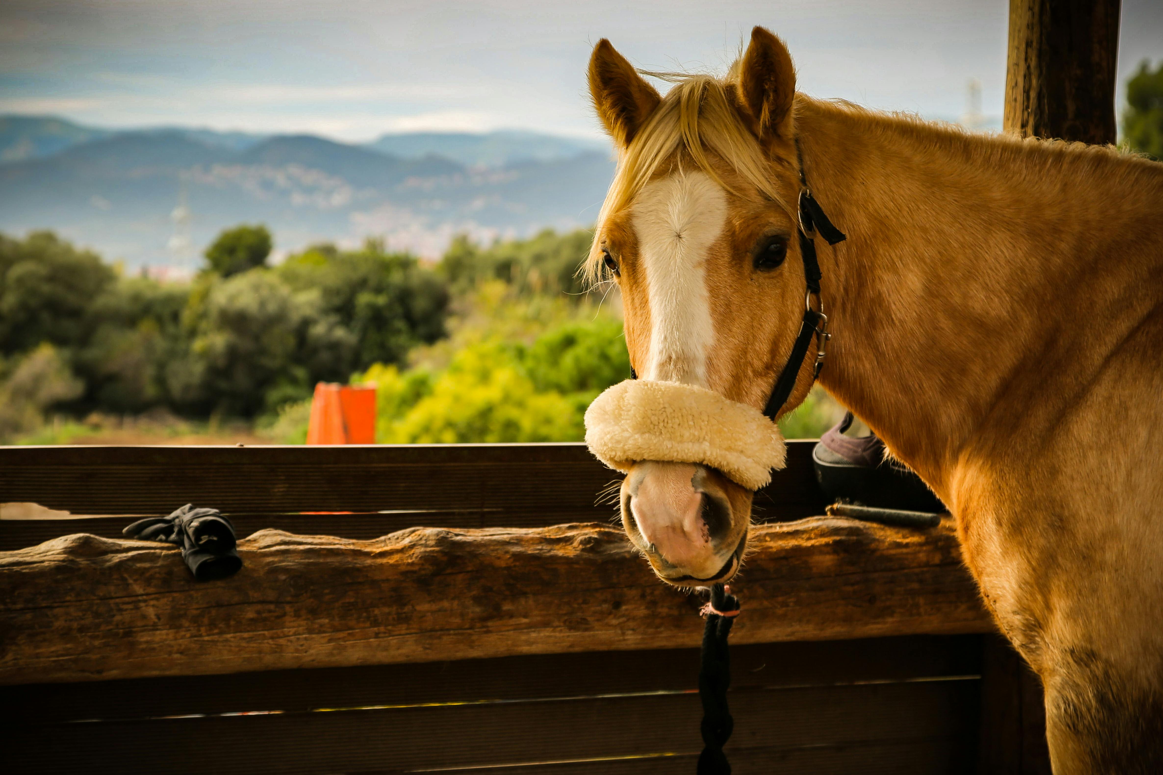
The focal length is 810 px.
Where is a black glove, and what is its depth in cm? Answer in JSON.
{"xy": [194, 539], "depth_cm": 102.6}
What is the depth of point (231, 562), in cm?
101.7
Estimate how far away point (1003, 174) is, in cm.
93.4
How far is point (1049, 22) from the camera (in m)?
1.351
